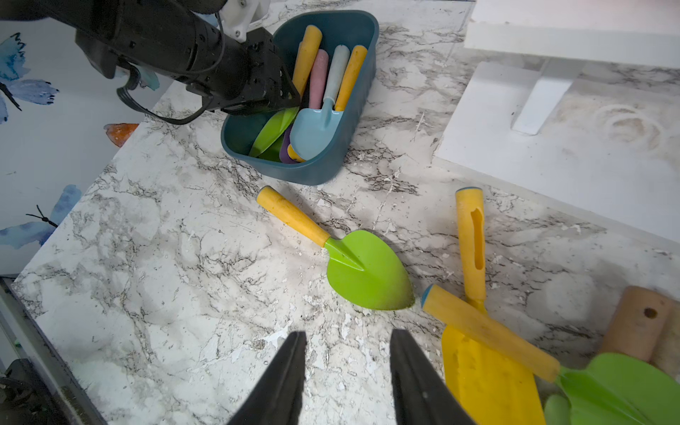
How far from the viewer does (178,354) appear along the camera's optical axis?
281 mm

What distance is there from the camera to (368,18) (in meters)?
0.331

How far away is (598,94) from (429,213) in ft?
0.719

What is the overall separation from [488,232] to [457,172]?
72 mm

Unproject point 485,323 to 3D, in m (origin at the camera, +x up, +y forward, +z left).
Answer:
(-0.087, 0.198, -0.120)

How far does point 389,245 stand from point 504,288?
115 mm

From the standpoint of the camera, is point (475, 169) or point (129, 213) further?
point (129, 213)

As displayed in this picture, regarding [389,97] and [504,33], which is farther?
[389,97]

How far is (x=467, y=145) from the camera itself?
0.274m

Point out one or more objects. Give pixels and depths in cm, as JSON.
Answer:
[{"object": "marble table", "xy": [166, 293], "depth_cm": 31.5}]

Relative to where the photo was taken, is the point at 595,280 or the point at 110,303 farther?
the point at 110,303

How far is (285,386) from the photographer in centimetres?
7.4

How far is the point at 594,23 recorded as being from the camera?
0.405 ft

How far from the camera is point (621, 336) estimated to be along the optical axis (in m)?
0.178

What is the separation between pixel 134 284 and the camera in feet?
1.095

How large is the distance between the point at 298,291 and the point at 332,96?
23.9cm

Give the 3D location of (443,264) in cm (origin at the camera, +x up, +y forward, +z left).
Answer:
(-5.2, 25.0, -10.7)

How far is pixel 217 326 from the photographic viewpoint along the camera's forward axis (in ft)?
0.928
